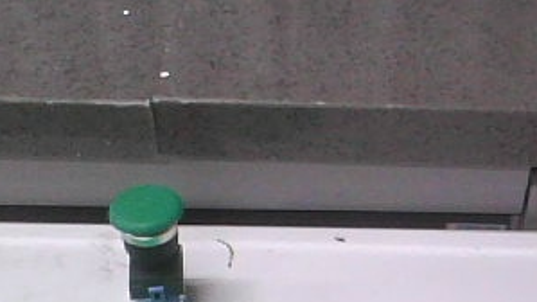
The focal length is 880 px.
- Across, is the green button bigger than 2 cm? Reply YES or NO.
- YES.
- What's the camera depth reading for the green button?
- 45.7 cm.
